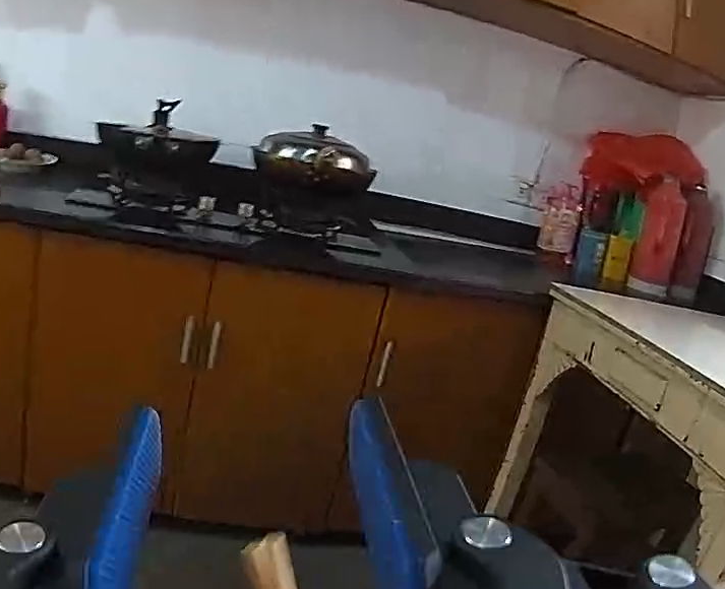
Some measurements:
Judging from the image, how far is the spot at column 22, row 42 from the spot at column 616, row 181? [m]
My estimate is 1.86 m.
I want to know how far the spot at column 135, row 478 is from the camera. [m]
0.09 m.
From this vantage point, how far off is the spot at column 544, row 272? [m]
Looks like 1.72 m.
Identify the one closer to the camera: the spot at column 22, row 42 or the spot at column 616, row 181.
the spot at column 22, row 42
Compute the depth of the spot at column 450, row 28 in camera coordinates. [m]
Roughly 1.80 m from the viewpoint.
